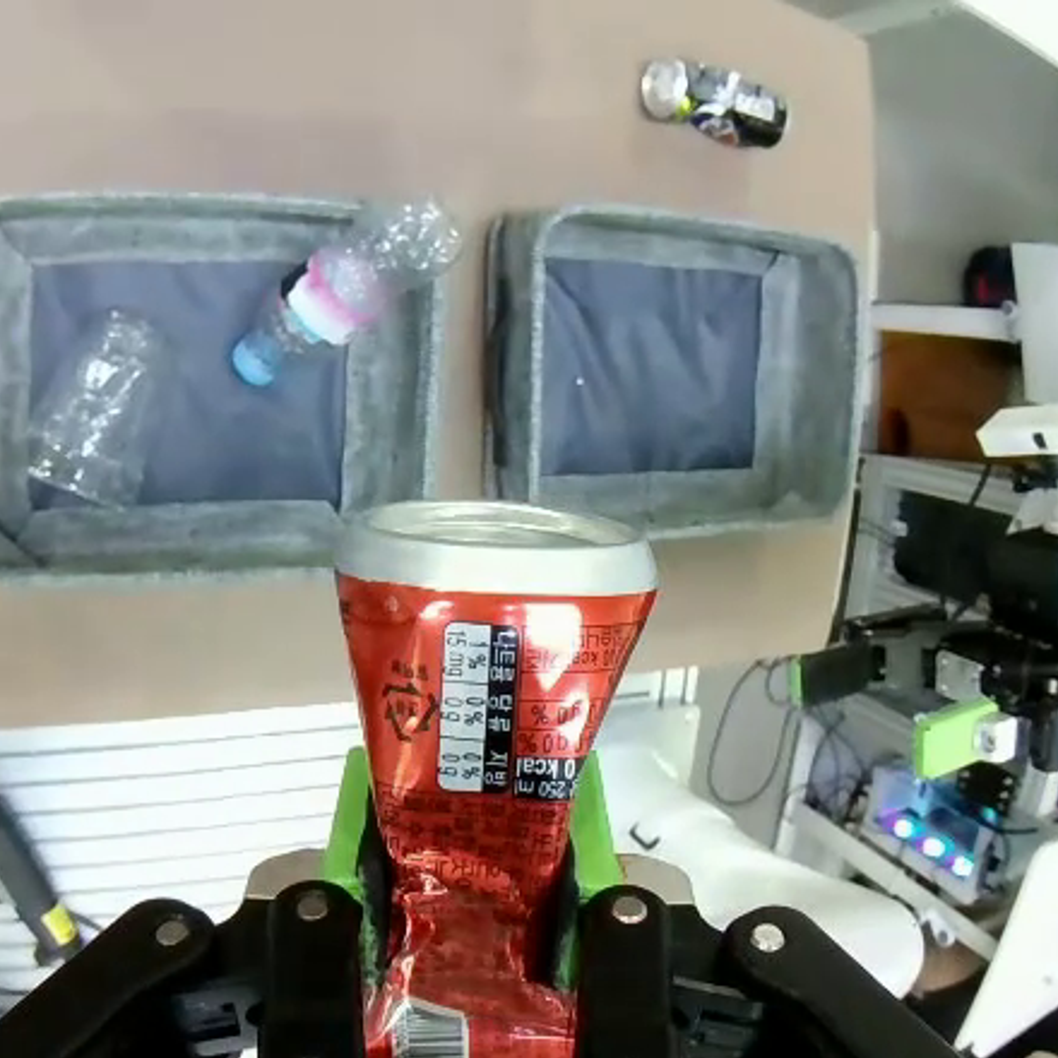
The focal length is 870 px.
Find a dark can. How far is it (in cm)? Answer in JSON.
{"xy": [734, 109], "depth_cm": 56.0}
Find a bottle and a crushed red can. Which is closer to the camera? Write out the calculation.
Bottle: at (397, 246), depth ~ 44.3 cm
Crushed red can: at (494, 619), depth ~ 10.9 cm
Comparison: 10.9 < 44.3
Closer: crushed red can
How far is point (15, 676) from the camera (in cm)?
55.2
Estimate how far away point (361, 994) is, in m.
0.092
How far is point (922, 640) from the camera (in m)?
0.355
